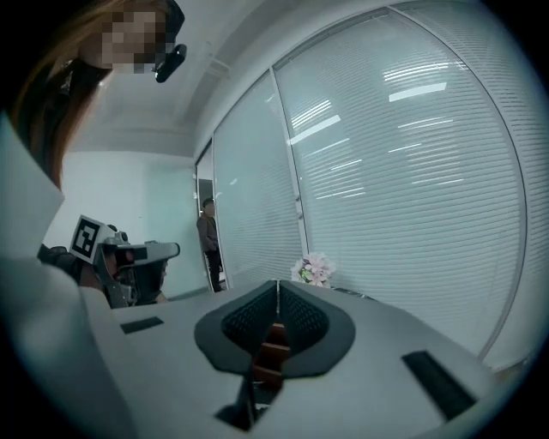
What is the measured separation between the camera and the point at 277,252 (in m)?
0.84

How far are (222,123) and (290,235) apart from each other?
154.2 cm

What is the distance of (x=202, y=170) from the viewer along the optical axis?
2192mm

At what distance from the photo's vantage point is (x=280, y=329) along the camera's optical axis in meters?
0.25

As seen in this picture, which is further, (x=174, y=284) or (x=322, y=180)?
(x=174, y=284)

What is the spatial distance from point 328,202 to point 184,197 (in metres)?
2.26

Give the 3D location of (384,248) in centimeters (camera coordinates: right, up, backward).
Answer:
(43.8, -12.7, -42.9)

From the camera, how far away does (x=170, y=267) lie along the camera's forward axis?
1.61 metres

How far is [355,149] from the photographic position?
18.82 inches

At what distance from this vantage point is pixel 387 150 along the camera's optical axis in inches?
15.33

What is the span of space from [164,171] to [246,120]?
176.8cm

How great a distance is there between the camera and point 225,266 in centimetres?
142.4

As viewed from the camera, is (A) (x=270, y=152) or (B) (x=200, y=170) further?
(B) (x=200, y=170)

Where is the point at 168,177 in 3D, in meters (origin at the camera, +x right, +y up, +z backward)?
(-1.811, 0.657, -1.747)

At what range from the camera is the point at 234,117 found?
1117mm

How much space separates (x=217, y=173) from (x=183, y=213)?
1093mm

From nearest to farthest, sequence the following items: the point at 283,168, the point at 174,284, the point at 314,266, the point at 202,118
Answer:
the point at 314,266
the point at 283,168
the point at 174,284
the point at 202,118
